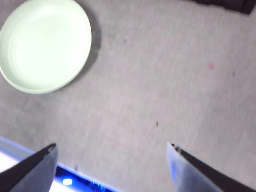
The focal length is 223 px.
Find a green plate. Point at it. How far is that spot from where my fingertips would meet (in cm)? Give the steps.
Where the fingertips would meet: at (116, 149), depth ≈ 13.4 cm
Green plate: at (44, 42), depth ≈ 45.8 cm
Forward = object depth − fingertip depth = 45.8 − 13.4 = 32.4 cm
Right of the fingertips ≈ -14.8 cm
Down from the fingertips ≈ -15.5 cm
Total distance = √(forward² + right² + down²) = √(32.4² + (-14.8)² + (-15.5)²) = 38.8 cm
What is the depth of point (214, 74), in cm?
37.7
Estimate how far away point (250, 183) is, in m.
0.337
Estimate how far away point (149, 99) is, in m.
0.392
